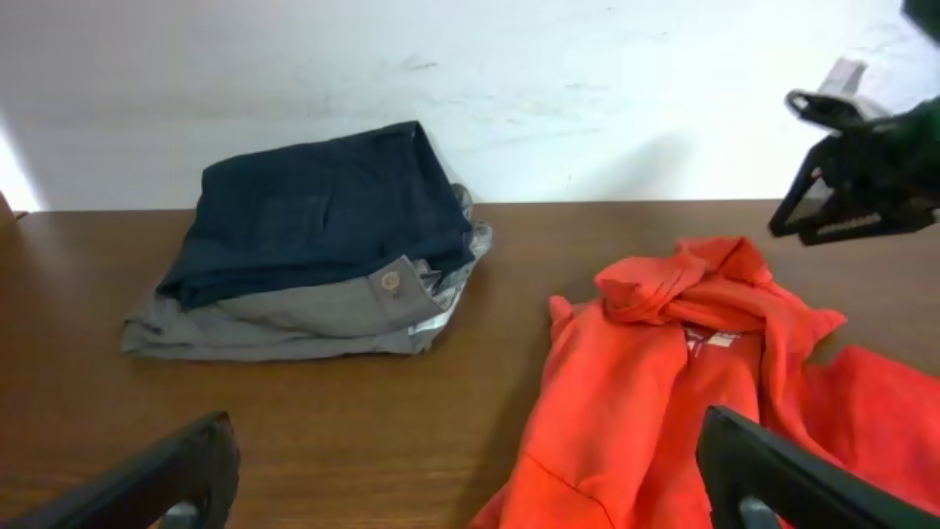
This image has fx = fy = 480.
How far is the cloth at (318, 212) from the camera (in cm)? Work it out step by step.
Physical span ≈ 24.1 cm
Edges: (188, 231), (451, 194)
Span in pixels = √((451 - 188)² + (231 - 194)²) = 266 px
Depth = focal length × physical span / span in pixels = 480 × 24.1 / 266 = 43.5 cm
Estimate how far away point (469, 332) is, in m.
0.396
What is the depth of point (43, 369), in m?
0.362
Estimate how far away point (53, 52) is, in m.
0.529
